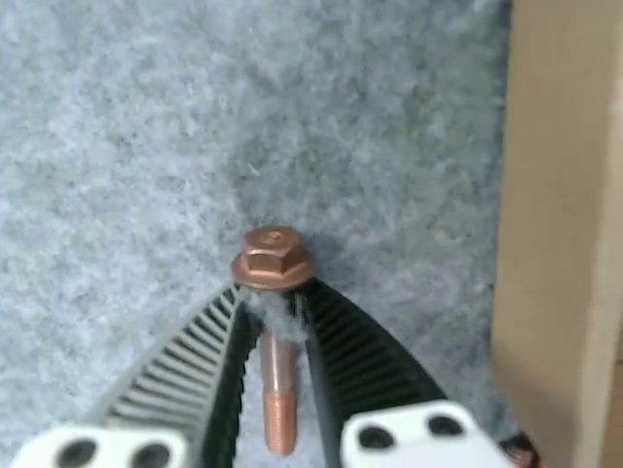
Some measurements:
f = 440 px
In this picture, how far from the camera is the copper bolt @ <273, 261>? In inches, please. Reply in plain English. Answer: The copper bolt @ <273, 261> sits 4.0 inches from the camera.
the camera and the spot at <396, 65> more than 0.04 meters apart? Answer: yes
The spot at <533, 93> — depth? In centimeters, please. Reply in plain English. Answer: The camera is separated from the spot at <533, 93> by 8.9 centimeters.
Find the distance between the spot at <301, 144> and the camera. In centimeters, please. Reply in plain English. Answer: From the viewpoint of this photo, the spot at <301, 144> is 10.9 centimeters away.
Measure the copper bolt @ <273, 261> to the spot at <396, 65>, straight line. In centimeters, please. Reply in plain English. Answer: The segment joining the copper bolt @ <273, 261> and the spot at <396, 65> has a length of 5.4 centimeters.
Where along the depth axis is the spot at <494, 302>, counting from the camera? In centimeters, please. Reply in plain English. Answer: The spot at <494, 302> sits 11.8 centimeters from the camera.
